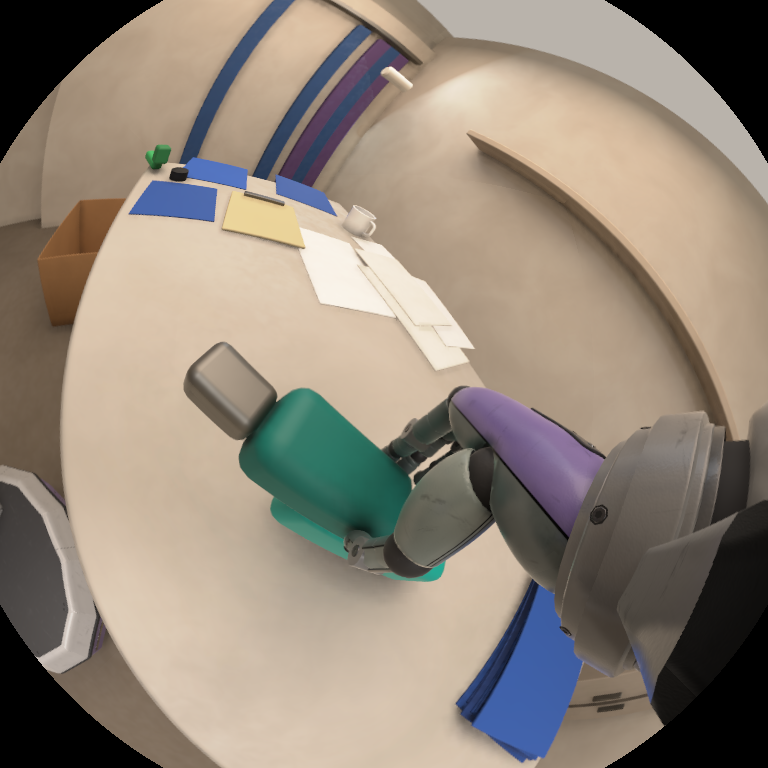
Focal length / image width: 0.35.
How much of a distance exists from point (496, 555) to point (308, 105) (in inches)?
96.77

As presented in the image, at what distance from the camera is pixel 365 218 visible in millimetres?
831

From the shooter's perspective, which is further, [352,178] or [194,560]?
[352,178]

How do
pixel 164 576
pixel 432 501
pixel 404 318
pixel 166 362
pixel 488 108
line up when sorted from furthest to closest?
pixel 488 108, pixel 404 318, pixel 166 362, pixel 164 576, pixel 432 501

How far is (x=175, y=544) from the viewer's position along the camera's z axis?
16.0cm

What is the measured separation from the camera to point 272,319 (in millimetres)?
402

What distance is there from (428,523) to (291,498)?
0.09m

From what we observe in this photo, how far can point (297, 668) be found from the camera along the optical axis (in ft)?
0.47

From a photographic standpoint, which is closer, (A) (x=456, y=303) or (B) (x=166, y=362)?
(B) (x=166, y=362)

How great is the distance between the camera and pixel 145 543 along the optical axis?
5.52 inches

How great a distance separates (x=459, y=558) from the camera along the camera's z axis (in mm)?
338

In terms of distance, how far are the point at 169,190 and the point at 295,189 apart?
0.60m

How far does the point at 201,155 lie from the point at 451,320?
2.03m

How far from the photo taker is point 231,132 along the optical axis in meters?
1.02

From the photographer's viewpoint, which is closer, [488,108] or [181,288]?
[181,288]

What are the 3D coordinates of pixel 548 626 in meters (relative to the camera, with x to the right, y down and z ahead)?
(0.314, 0.462, 0.286)

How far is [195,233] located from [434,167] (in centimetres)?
144.2

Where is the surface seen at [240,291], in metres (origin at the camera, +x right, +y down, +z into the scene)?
(-0.245, -0.158, 0.391)

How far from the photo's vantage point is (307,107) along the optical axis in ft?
3.55

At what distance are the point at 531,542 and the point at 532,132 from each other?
168.7 cm

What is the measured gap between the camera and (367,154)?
151.9 centimetres

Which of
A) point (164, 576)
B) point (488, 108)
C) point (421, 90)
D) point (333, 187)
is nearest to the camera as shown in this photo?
point (164, 576)

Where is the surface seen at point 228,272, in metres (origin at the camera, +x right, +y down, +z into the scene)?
(-0.282, -0.202, 0.398)
